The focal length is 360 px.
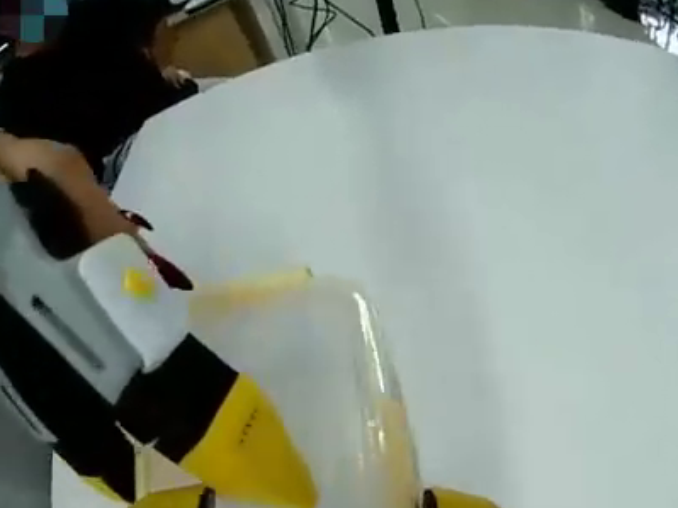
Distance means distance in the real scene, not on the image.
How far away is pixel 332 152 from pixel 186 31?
1654 mm

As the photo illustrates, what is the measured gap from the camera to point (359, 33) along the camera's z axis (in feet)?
7.00

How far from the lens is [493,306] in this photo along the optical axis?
0.20 m

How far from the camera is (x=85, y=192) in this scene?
7.9cm

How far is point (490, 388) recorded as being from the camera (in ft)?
0.58

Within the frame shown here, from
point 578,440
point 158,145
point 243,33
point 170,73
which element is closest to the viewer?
point 578,440

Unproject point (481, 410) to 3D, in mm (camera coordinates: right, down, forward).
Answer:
(80, 82, 170)

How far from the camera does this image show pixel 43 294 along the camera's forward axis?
0.06 m

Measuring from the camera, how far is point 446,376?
185 mm

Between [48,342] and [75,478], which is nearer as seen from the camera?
[48,342]

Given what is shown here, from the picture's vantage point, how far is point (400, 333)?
0.676ft

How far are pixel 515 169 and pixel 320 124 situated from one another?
7.52 inches

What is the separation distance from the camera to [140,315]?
67mm

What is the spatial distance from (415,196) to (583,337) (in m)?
0.15

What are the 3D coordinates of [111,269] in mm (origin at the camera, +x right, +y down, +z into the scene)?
(-49, 1, 66)

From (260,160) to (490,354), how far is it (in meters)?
0.27

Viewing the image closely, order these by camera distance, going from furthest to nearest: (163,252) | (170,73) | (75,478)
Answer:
(170,73), (163,252), (75,478)

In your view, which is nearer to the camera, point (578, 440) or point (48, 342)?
point (48, 342)

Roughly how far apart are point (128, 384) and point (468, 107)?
1.163 ft

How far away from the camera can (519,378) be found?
17.5 centimetres

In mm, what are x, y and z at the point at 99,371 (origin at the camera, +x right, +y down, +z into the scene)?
(-57, 26, 67)

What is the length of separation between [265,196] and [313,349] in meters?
0.15

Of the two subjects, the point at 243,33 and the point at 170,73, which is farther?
the point at 243,33
